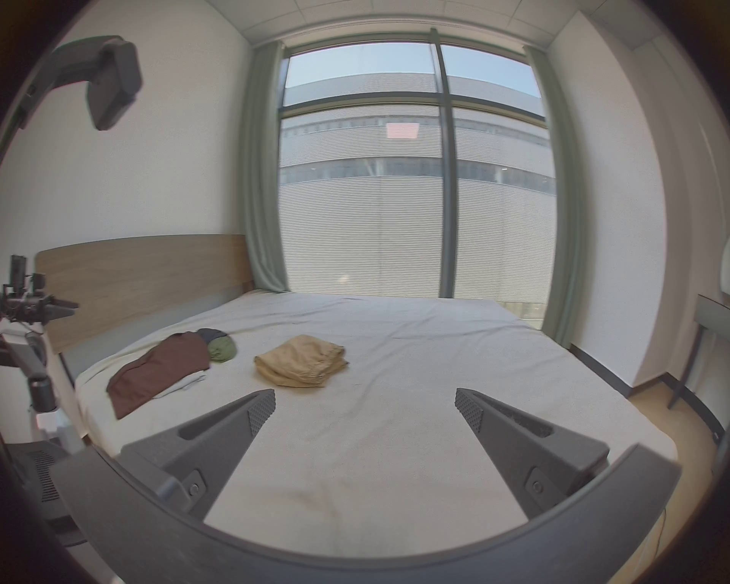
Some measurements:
How far is pixel x=493, y=235 from me, looking through this camera? (in metres) Digits only.

1.32

please estimate depth for pixel x=534, y=217
(in metres) Digits only.

1.22

Which would the camera see as farther away: pixel x=387, y=453 or pixel x=396, y=264?

pixel x=396, y=264

